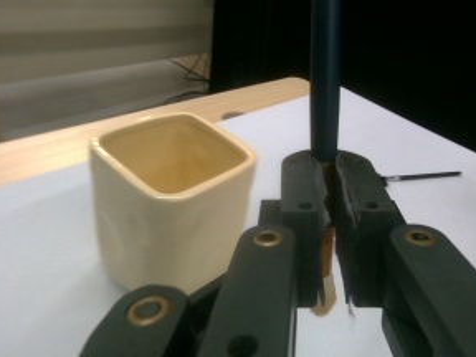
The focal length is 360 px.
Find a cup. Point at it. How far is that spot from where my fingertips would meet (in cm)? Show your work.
Where the fingertips would meet: at (320, 182), depth: about 11.4 cm
Cup: at (171, 166), depth: about 28.0 cm
Forward = object depth - fingertip depth = 28.0 - 11.4 = 16.6 cm
Right of the fingertips: about -10.3 cm
Down from the fingertips: about -0.1 cm
Straight-line distance = sqrt(forward^2 + right^2 + down^2) = sqrt(16.6^2 + (-10.3)^2 + (-0.1)^2) = 19.5 cm
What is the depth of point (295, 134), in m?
0.50
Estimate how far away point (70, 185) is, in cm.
32.8
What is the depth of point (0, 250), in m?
0.26
